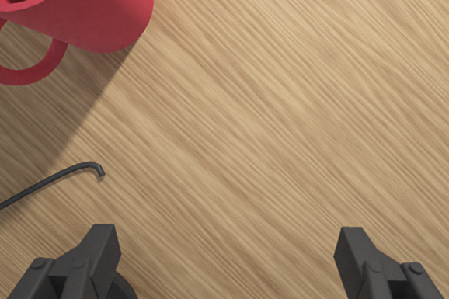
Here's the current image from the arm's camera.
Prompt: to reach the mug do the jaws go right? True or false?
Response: False

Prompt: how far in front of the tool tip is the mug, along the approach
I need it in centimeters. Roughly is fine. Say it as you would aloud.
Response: Seven centimetres

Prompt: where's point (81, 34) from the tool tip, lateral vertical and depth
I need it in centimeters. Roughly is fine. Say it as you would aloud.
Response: Left by nine centimetres, up by seven centimetres, forward by nine centimetres

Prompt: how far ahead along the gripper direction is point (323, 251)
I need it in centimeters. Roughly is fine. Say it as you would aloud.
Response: Seven centimetres

